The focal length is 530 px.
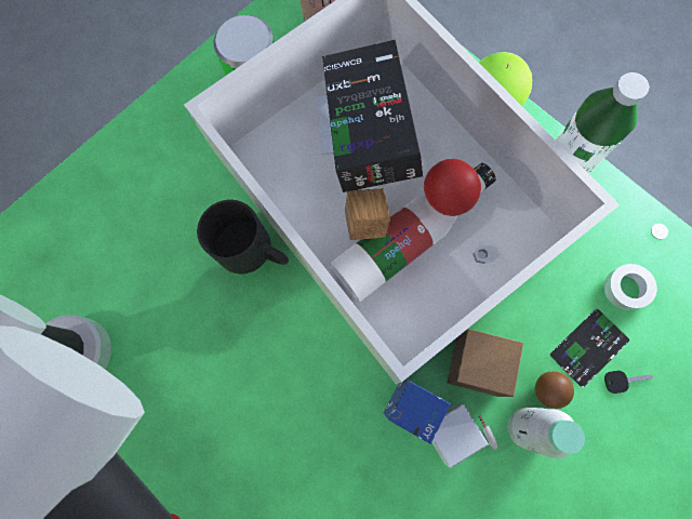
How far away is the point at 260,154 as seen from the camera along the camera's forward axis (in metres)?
0.723

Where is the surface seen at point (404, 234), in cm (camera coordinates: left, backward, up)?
(-7.0, -62.3, 3.0)

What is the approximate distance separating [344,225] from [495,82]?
25.1 cm

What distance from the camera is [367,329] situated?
540 mm

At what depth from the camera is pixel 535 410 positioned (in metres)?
0.566

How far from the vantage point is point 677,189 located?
1.381 meters

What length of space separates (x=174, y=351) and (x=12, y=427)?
1.626 feet

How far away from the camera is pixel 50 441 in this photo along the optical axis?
185mm

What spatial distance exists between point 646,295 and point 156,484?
630 mm

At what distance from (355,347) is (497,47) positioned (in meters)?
1.195

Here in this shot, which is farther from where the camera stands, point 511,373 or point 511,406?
point 511,406

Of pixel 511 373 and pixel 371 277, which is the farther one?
pixel 371 277

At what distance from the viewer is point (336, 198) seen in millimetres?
702

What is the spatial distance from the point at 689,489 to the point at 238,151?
0.690 meters

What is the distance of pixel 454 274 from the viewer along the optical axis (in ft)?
2.197

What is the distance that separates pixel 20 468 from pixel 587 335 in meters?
0.619

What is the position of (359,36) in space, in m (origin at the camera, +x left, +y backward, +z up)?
(-0.018, -0.717, 0.305)

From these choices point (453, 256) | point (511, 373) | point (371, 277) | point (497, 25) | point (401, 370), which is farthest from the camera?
point (497, 25)

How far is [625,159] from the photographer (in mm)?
1408

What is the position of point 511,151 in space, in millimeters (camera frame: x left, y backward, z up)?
(-207, -655, 134)

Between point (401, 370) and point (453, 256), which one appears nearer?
point (401, 370)

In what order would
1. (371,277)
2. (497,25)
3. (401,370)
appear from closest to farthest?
1. (401,370)
2. (371,277)
3. (497,25)

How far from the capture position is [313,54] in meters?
0.681
